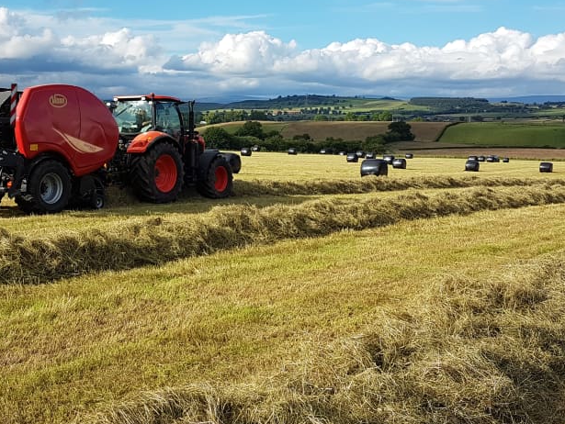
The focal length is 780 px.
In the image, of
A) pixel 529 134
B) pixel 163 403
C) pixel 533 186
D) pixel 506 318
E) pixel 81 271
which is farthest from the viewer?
pixel 529 134

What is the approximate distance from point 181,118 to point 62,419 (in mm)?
12317

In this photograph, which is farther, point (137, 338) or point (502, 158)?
point (502, 158)

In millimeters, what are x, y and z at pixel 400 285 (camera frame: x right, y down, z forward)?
(1264, 791, 8731)

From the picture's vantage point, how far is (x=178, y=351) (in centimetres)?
595

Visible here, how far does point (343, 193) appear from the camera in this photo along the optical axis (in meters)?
21.2

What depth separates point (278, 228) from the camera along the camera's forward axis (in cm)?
1229

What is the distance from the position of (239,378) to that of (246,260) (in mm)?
4786

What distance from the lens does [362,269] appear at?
31.7 ft

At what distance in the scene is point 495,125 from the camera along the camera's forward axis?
8137cm

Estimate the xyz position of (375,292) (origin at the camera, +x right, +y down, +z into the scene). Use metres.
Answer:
(0.95, 0.83, 8.35)

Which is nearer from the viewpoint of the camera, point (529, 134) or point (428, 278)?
point (428, 278)

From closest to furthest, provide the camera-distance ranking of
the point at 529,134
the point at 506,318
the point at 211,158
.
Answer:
the point at 506,318
the point at 211,158
the point at 529,134

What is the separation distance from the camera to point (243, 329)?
261 inches

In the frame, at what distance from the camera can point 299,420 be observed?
4.27 meters

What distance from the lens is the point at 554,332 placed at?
6.57m

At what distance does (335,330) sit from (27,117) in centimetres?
774

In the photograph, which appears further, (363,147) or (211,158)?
(363,147)

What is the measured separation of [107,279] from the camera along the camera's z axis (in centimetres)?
849

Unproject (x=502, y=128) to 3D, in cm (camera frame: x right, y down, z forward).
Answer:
(2119, -828, 7729)

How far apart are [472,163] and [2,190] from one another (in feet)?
102

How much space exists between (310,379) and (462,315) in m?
2.25

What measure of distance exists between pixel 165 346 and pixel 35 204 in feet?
25.2
